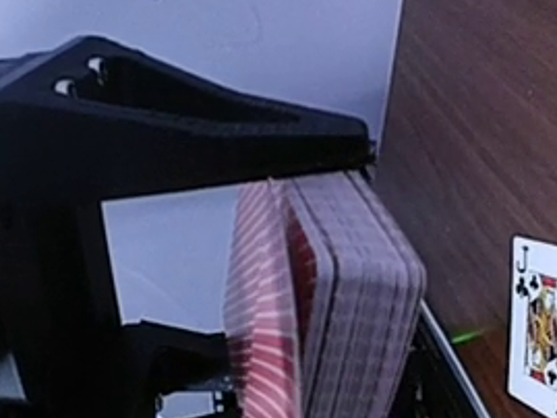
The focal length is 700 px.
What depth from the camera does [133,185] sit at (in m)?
0.13

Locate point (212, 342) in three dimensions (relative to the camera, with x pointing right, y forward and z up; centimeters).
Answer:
(-1.9, 19.7, -3.8)

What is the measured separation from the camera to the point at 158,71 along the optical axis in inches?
6.52

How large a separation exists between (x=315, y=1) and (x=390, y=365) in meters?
0.45

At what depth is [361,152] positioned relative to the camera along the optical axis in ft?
0.47

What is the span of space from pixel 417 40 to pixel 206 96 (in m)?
0.34

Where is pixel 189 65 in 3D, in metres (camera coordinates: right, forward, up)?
(-0.071, 0.547, 0.114)

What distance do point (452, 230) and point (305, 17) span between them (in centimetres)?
21.2

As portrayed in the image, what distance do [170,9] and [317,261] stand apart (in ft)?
1.47

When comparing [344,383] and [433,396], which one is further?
[433,396]

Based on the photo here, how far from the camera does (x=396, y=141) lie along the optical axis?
1.696ft

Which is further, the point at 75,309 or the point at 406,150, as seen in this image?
the point at 406,150

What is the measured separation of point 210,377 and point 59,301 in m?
0.05

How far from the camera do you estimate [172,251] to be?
0.65 meters

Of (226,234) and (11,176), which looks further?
(226,234)

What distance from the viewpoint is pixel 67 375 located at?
0.579 feet

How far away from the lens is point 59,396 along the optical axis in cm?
17.1

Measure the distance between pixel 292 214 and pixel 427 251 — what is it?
36.0cm

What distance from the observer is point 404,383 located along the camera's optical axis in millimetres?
459

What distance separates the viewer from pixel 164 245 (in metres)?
0.65

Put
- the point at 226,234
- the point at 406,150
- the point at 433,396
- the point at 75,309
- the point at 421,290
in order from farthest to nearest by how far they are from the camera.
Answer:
the point at 226,234, the point at 406,150, the point at 433,396, the point at 75,309, the point at 421,290

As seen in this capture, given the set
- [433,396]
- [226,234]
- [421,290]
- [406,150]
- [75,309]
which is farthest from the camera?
[226,234]

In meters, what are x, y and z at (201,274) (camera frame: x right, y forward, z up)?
(-0.073, 0.669, -0.062)
